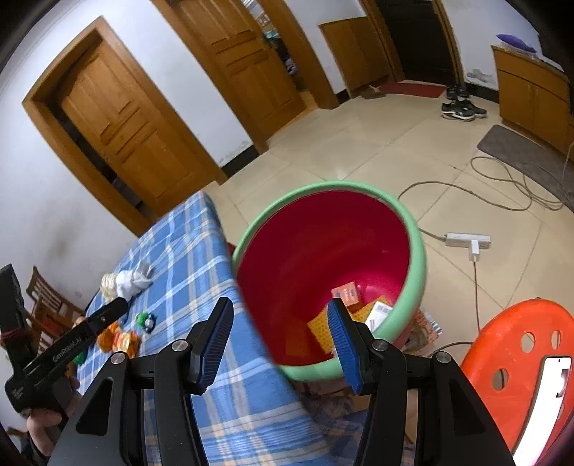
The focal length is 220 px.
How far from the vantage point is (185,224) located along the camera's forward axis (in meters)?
0.39

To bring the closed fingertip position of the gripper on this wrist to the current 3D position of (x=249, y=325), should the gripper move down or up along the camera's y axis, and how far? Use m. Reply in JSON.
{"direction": "down", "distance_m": 0.039}

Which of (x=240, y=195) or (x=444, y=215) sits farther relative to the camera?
(x=240, y=195)

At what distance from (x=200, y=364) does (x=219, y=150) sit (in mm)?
1874

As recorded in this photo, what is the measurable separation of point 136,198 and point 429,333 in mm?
2712

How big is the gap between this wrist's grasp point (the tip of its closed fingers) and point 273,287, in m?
0.23

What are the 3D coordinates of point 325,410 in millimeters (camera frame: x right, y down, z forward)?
(63, 242, 253)

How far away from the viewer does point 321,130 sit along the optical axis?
1.65 meters

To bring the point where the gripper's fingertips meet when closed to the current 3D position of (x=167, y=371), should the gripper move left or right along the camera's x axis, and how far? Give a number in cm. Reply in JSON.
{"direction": "left", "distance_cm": 3.9}

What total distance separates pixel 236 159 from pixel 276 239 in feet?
5.46

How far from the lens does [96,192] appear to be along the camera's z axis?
4.339 ft

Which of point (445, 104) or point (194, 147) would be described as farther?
point (194, 147)

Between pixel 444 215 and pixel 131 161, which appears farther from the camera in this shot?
pixel 131 161

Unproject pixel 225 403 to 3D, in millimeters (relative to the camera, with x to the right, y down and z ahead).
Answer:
(-50, 138, 153)

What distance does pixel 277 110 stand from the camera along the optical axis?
1980 millimetres

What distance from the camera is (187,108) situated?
135.3 cm

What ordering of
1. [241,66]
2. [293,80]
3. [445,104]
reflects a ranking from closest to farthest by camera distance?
1. [445,104]
2. [241,66]
3. [293,80]

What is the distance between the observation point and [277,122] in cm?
204.0

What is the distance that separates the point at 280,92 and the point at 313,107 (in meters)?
0.42

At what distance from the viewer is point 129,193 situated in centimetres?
202.1

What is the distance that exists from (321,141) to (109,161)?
2.00 meters

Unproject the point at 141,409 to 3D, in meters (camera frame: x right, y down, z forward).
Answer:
(-0.053, 0.062, 0.054)

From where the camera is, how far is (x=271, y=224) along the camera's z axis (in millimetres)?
326

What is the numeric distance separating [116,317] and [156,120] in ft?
6.38

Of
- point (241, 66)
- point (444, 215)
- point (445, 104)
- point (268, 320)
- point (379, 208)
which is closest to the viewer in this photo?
point (379, 208)

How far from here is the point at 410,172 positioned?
3.070ft

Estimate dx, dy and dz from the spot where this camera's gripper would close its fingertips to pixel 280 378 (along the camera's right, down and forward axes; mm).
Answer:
(-2, 70, 26)
